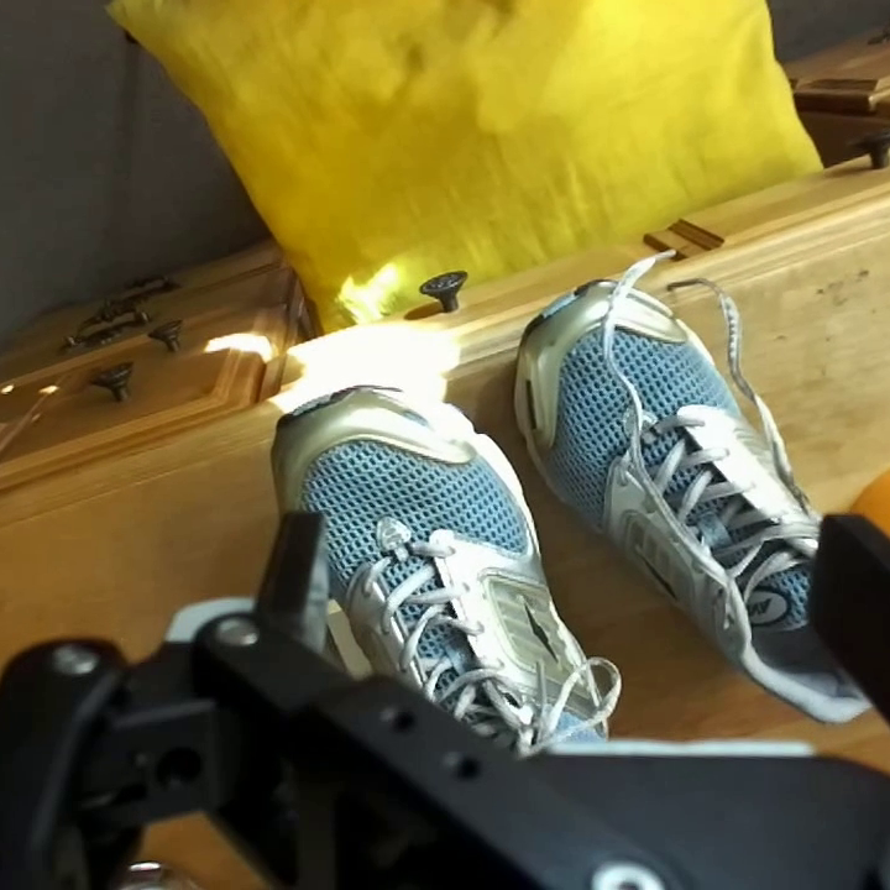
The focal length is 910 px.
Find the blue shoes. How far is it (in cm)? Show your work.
Pixel: (419, 501)
Edges: (352, 629), (535, 523)
Size in the image = sqrt((535 - 352)**2 + (629 - 523)**2) = 211 px
Physical size ~ 9.7 cm
Depth = focal length * physical size / size in the image = 910 * 9.7 / 211 = 41.8 cm
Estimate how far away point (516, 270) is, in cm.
68.2
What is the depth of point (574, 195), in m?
0.659
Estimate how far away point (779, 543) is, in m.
0.408
